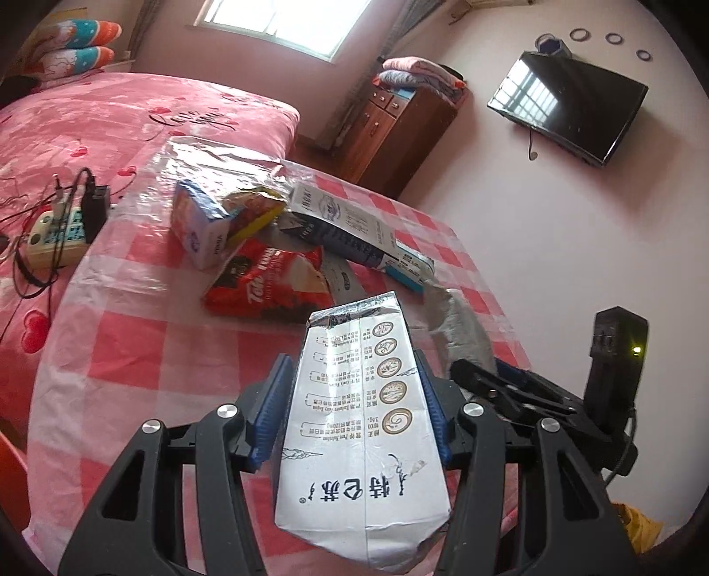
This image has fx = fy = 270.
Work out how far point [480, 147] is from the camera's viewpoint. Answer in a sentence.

Looking through the camera, point [480, 147] is about 113.8 cm away.

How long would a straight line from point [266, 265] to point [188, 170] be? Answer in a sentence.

Measured point to point, point [266, 265] and point [188, 170] are 23.4 cm apart.

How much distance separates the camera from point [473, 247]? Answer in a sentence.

In this image, the depth of point [473, 247] is roughly 110.0 cm.

